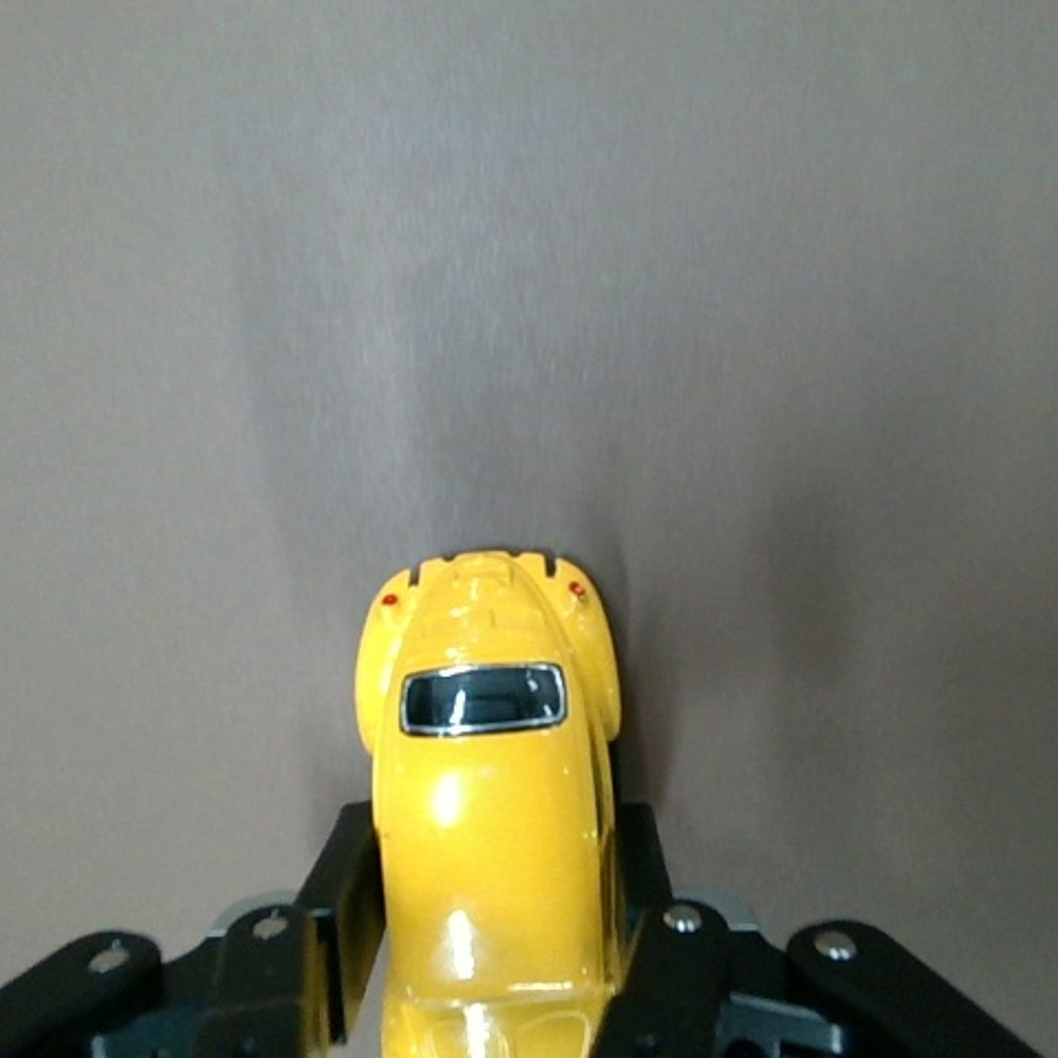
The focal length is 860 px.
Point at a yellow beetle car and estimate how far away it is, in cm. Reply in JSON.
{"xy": [486, 666], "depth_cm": 13.1}
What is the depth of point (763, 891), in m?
0.17
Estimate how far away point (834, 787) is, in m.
0.16
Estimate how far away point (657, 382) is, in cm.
15.7
